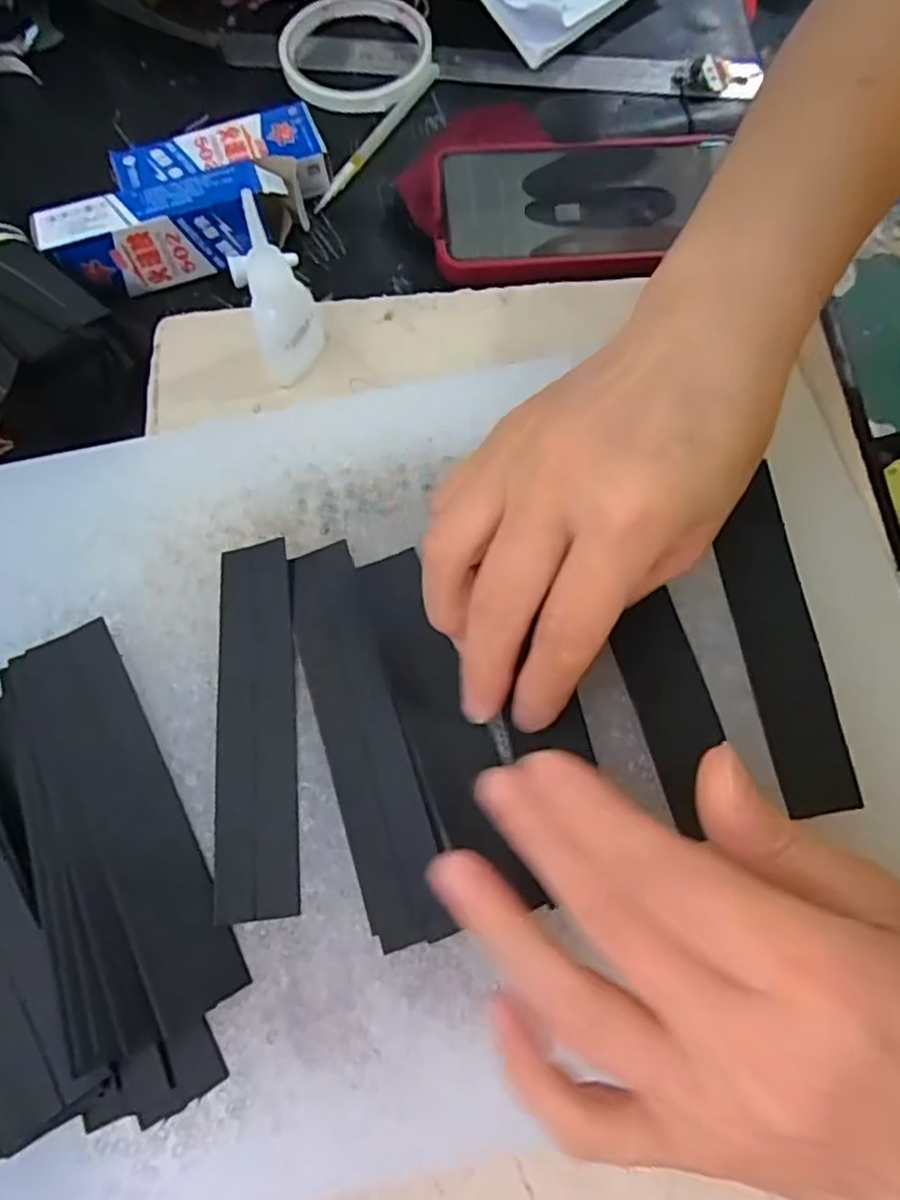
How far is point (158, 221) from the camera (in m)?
0.312
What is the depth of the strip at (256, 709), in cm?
22.5
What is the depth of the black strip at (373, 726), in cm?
22.2
